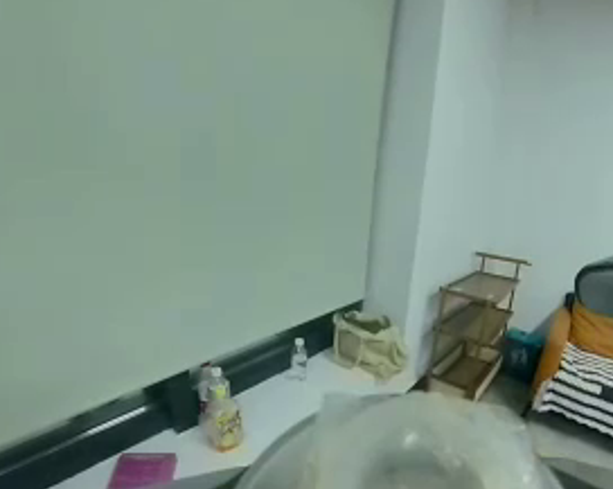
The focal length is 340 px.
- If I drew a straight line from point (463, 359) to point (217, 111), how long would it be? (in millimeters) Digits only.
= 2043
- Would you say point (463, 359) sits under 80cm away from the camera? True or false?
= false
